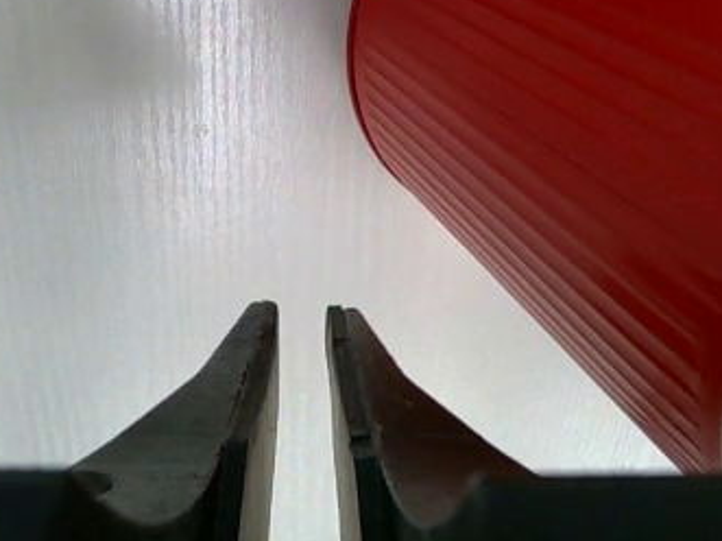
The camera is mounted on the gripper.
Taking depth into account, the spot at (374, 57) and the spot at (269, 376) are 9 cm apart.
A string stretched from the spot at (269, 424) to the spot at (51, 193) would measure 10 cm.
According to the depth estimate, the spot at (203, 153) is 20 cm from the camera.
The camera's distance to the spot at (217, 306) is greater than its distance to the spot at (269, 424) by 10 cm.
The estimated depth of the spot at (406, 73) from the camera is 17 cm.
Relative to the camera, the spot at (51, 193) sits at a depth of 19 cm.
